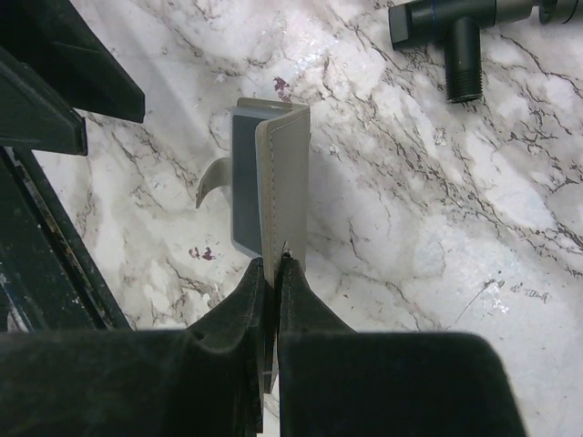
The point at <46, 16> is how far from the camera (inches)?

6.3 in

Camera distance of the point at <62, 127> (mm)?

129 mm

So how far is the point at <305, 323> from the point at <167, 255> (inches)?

8.8 in

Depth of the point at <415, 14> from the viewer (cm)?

20.8 cm

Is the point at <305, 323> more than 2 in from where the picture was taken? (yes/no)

yes

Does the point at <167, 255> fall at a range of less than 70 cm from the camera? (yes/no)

yes

